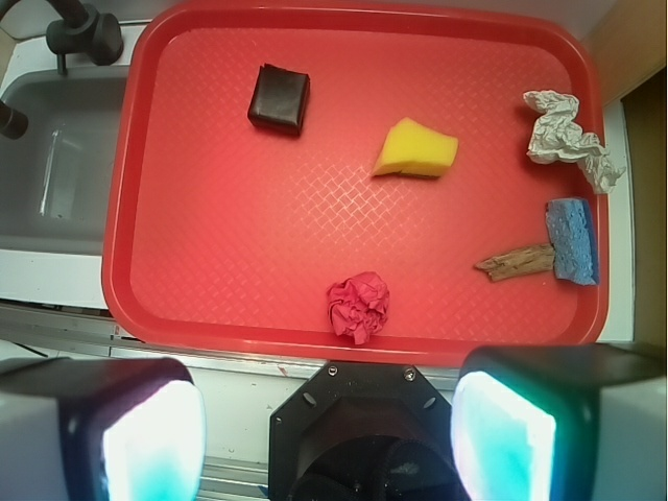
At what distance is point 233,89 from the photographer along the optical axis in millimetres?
307

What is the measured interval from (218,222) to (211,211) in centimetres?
1.2

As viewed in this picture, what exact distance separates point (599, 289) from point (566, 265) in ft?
0.113

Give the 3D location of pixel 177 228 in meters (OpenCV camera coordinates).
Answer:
(-0.121, -0.024, 0.297)

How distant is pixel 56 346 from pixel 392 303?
12.35 inches

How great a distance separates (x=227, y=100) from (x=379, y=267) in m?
0.202

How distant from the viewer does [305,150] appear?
0.987 feet

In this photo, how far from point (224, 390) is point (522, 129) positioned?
13.74 inches

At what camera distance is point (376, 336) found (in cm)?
28.2

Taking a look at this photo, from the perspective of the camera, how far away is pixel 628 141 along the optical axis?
11.64 inches

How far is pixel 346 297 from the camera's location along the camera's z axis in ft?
0.885

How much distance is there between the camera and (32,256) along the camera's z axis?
1.040ft

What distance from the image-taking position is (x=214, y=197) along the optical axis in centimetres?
29.8

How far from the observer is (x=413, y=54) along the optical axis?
0.307 meters

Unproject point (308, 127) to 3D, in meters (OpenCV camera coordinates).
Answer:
(-0.008, -0.113, 0.303)

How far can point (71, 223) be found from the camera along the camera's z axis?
12.61 inches

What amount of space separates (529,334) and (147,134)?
1.245 feet

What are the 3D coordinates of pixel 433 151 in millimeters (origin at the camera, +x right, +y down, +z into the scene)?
(94, -83, 274)
